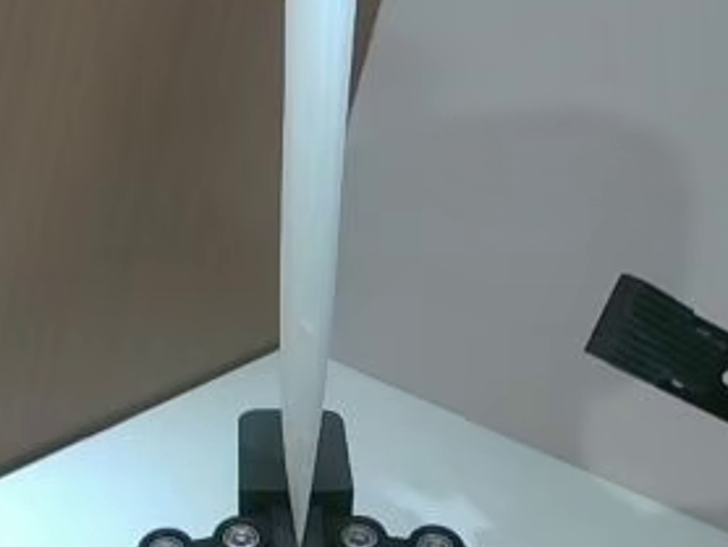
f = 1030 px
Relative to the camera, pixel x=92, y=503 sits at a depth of 56.6 centimeters.
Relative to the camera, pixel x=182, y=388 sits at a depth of 74.8 centimeters.
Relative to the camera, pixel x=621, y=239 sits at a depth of 80.1 centimeters.
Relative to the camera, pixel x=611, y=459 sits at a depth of 84.2 centimeters.
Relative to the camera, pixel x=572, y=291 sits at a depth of 82.4 centimeters.
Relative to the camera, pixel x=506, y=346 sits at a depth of 85.2 centimeters.
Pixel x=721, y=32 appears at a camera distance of 74.6 centimeters.
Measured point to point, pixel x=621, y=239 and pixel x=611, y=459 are 17.6 centimeters apart.
